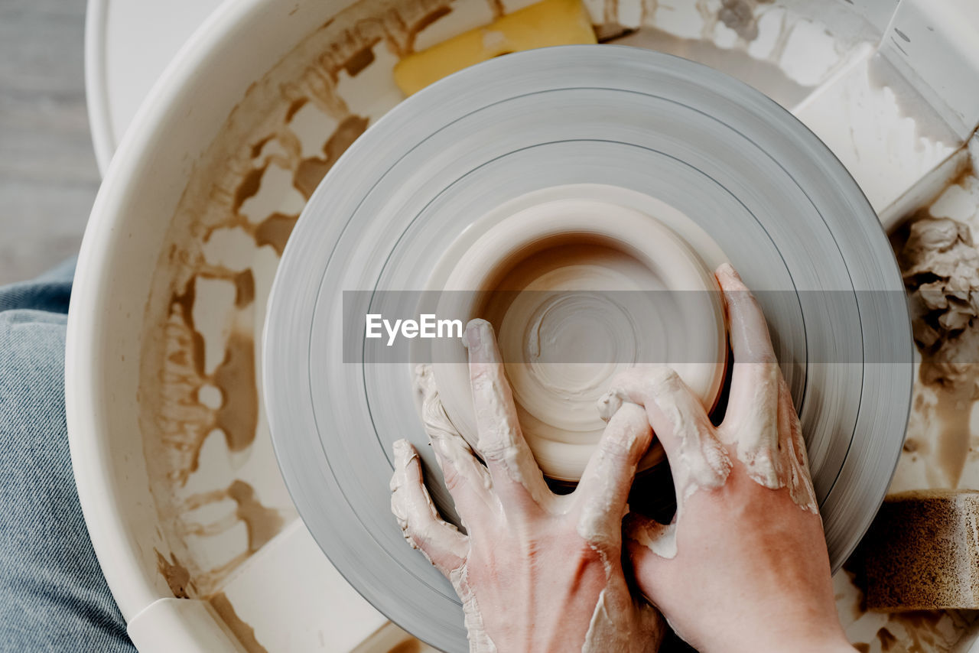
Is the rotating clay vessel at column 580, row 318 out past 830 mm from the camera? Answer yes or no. No.
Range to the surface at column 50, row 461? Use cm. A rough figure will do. 47 cm.
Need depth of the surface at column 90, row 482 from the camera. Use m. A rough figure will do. 0.40 m.
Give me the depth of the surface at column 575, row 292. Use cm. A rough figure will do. 38 cm.
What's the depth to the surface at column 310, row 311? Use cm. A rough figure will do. 40 cm.
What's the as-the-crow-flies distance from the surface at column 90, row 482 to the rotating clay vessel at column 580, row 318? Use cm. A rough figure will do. 24 cm.
